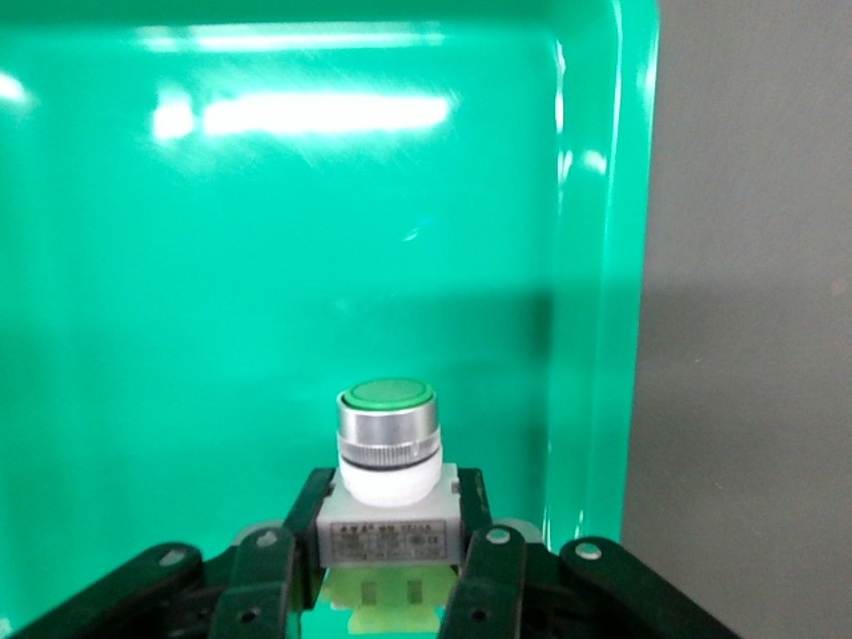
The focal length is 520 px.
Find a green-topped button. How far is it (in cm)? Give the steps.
Location: (380, 393)
Edge pixels: (343, 398), (432, 391)
Size in the image = sqrt((432 - 343)^2 + (398 - 391)^2) = 89 px
True size ≈ 2.5 cm
Distance = focal length * true size / size in the image = 520 * 2.5 / 89 = 14.6 cm
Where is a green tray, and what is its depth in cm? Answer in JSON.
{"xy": [273, 205], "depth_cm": 20.2}
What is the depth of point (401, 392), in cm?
14.7
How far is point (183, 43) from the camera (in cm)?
18.9
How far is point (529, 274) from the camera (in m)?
0.21
